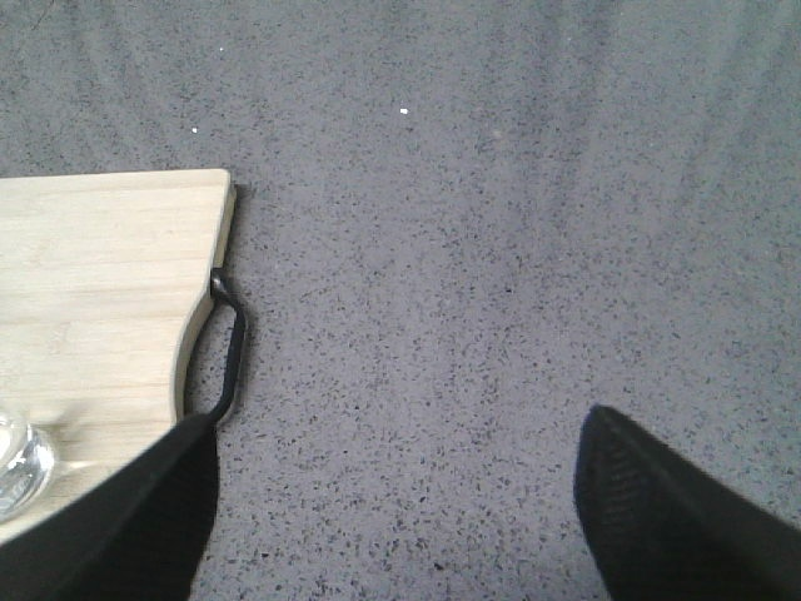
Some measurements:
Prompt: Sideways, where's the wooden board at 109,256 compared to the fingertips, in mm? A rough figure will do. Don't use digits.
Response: left: one hundred sixty-four millimetres

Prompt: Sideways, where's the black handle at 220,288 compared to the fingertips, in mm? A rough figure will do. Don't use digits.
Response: left: ninety-nine millimetres

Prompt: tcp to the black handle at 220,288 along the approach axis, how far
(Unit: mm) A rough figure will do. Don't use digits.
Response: two hundred nineteen millimetres

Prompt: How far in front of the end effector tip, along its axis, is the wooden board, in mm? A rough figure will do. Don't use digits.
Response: two hundred thirty-six millimetres

